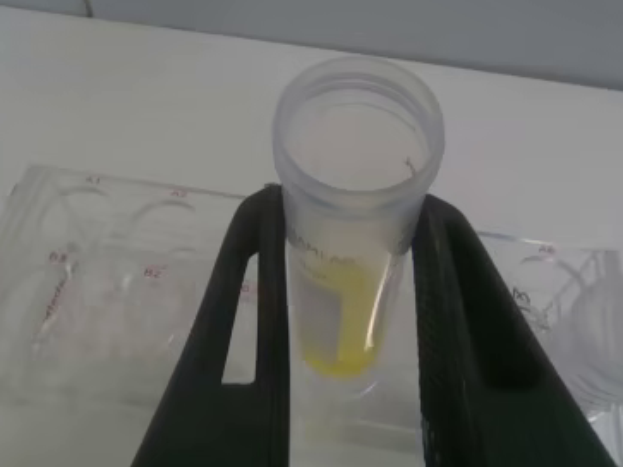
> depth of the yellow tube at (347,222)
[A] 10.7 cm [B] 47.0 cm [C] 5.1 cm [D] 22.4 cm
A
> From the camera, how far is the spot at (368,88)?
[A] 2.7 cm [B] 10.9 cm [C] 6.8 cm [D] 4.3 cm
B
> In terms of depth, which comes first from the camera: the spot at (211,14) or the spot at (189,270)?
[A] the spot at (189,270) [B] the spot at (211,14)
A
> So how far away from us is the spot at (440,181) in this picture?
[A] 270.7 cm [B] 66.0 cm [C] 133.6 cm [D] 32.6 cm
D
> i need the depth for the spot at (163,299)
[A] 18.4 cm [B] 26.9 cm
B
> Would the spot at (580,345) be more than 30 cm from the camera in this shot?
[A] No [B] Yes
A
